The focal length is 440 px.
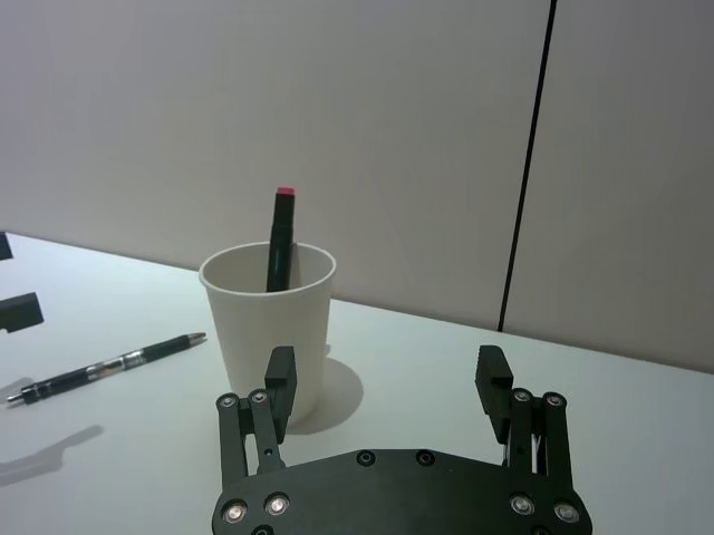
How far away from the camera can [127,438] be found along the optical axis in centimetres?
29.5

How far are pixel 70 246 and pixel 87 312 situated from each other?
22.6 centimetres

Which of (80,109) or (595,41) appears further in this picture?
(80,109)

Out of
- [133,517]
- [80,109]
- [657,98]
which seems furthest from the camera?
[80,109]

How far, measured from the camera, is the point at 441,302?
0.448m

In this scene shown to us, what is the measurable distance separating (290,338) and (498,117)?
0.819ft

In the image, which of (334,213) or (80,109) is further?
(80,109)

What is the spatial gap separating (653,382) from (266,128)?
0.422 meters

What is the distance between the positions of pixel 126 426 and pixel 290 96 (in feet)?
1.037

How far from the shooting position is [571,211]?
0.370 meters

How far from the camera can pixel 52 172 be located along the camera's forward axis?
0.581 m

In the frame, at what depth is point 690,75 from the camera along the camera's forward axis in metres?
0.308

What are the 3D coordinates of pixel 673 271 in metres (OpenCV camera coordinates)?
(0.260, 0.003, 0.359)

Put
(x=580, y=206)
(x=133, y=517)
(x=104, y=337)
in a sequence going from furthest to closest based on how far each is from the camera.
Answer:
(x=104, y=337), (x=580, y=206), (x=133, y=517)

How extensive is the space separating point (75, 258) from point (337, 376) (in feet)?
1.425

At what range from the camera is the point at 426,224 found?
421mm

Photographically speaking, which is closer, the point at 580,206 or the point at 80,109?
the point at 580,206

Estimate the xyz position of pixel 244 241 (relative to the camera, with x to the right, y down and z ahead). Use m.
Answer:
(-0.133, -0.031, 0.510)

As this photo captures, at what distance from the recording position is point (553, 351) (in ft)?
1.313

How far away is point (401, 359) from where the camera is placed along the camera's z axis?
0.385 metres

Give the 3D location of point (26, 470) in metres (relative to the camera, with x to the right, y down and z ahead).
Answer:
(-0.206, 0.126, 0.269)

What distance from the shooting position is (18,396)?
1.067 feet

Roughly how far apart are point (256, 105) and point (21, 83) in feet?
1.106
